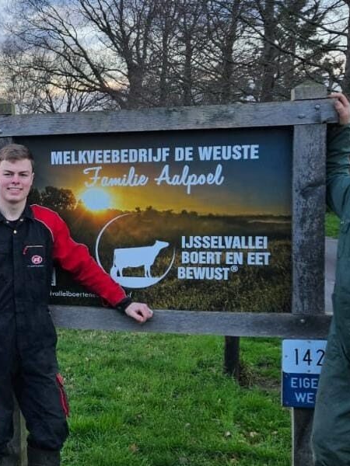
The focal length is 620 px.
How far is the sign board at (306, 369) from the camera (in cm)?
325.6
